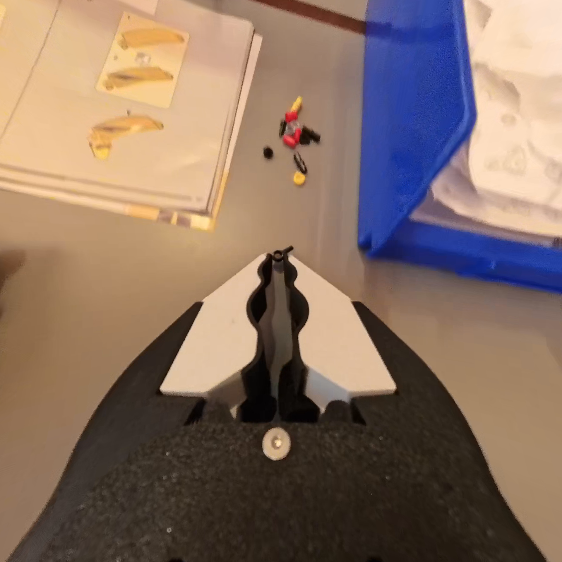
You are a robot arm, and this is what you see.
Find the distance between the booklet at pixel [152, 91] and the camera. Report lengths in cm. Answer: 17.6 cm, roughly.
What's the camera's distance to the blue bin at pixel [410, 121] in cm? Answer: Approximately 11.0 cm.
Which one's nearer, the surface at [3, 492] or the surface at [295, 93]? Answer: The surface at [3, 492] is closer to the camera.
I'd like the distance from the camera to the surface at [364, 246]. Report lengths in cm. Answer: Close to 16.7 cm.
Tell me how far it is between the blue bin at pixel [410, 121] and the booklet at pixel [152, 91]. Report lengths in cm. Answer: approx 18.2 cm
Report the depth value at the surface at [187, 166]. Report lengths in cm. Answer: Around 16.6 cm.
